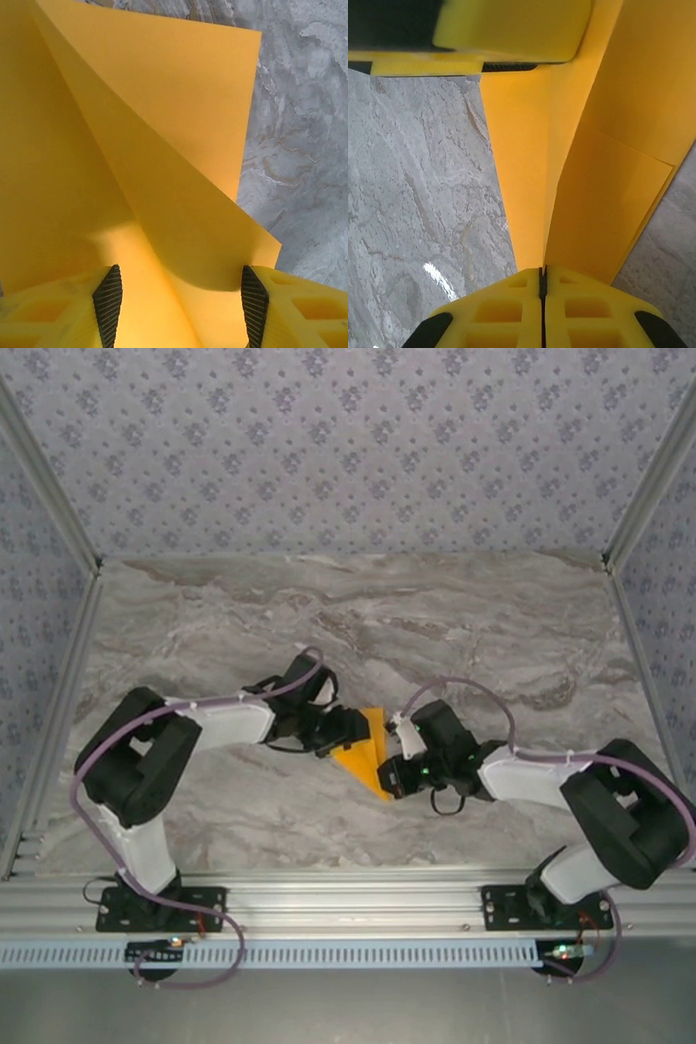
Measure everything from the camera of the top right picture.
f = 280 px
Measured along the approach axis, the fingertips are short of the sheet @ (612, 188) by 1.5 cm.
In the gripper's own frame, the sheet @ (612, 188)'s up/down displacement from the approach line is 2.6 cm up.
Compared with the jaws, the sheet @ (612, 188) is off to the right.
